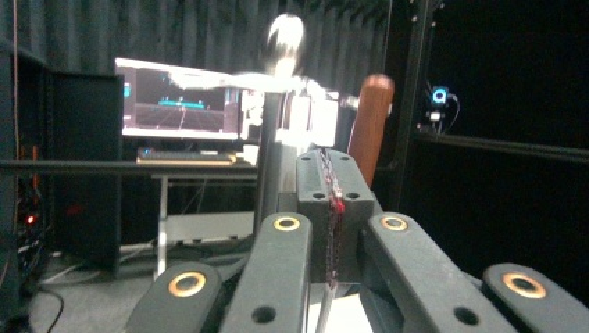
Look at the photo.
Give the depth of the desk at (210, 226) relative to the camera. (in centimetres) 172
Give the depth of point (247, 196) relative to the camera. (in centimetres) 209
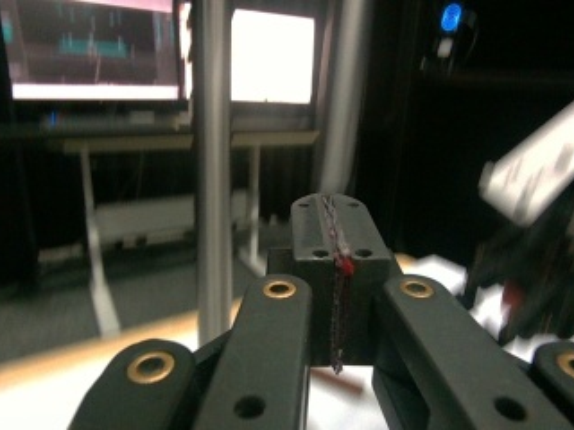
Give the depth of point (65, 361) relative to the camera. (in centimetres) 46
Give the depth of point (79, 172) relative to the camera. (in centimetres) 149
